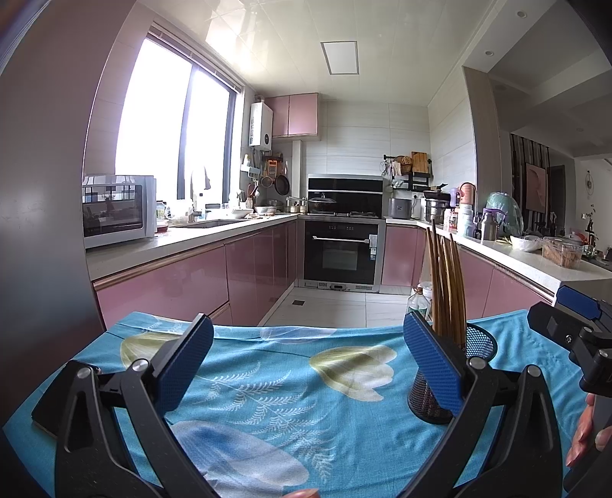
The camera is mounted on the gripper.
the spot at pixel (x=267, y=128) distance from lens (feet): 8.1
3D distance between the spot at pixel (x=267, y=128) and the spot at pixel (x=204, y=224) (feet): 5.1
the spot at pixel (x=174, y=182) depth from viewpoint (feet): 5.1
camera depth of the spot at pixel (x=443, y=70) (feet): 4.9
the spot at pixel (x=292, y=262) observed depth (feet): 8.0
